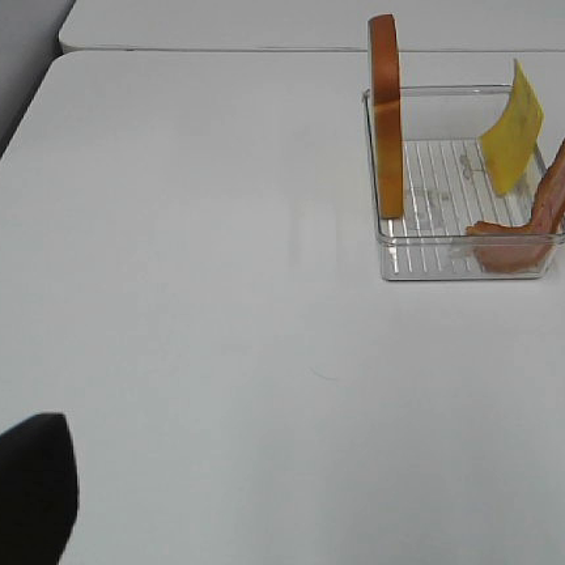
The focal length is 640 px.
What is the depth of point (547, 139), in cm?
59.3
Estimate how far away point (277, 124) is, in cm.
60.4
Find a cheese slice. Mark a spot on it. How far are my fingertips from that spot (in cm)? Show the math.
Where the fingertips would meet: pixel (333, 454), depth: about 12.1 cm
Cheese slice: pixel (509, 143), depth: about 54.3 cm
Ahead = object depth - fingertip depth = 54.3 - 12.1 = 42.2 cm
Right of the fingertips: about 14.7 cm
Down from the fingertips: about -15.1 cm
Distance = sqrt(ahead^2 + right^2 + down^2) = sqrt(42.2^2 + 14.7^2 + (-15.1)^2) = 47.2 cm
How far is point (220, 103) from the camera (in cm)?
62.5
